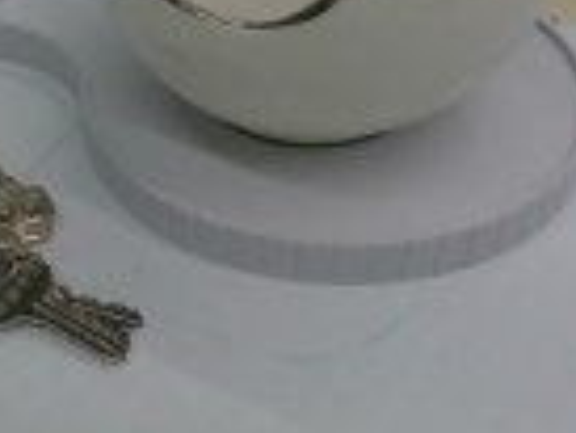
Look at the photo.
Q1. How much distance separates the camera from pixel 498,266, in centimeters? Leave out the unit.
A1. 27.3

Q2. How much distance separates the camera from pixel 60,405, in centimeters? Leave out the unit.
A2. 22.5

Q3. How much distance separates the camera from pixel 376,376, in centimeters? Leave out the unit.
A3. 24.0

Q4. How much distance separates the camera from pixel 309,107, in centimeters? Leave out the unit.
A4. 24.8

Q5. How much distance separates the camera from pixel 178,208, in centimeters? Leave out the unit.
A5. 26.5

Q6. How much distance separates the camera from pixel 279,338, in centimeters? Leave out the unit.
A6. 24.7

